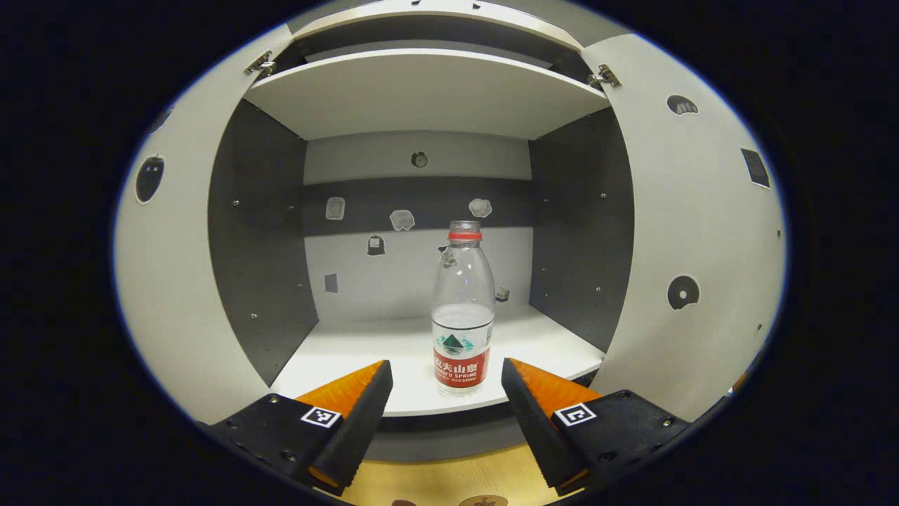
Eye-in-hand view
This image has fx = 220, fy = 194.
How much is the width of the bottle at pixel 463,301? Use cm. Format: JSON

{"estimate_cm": 5.8}

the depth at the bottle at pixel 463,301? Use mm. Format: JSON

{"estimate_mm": 192}

